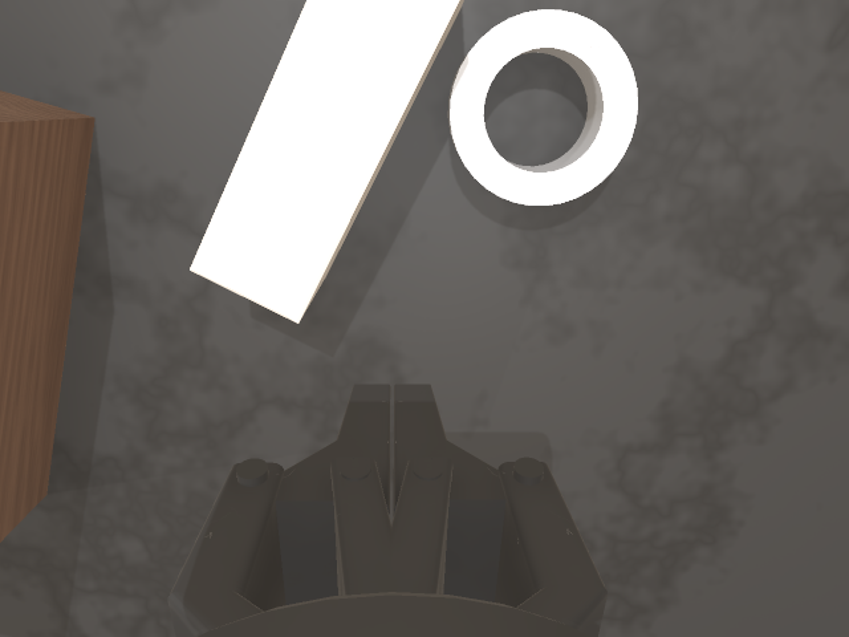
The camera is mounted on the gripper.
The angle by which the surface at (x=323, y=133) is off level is 0 degrees.
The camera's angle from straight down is 18 degrees.
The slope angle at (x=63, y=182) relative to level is 90 degrees.
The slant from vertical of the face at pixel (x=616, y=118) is 90 degrees.
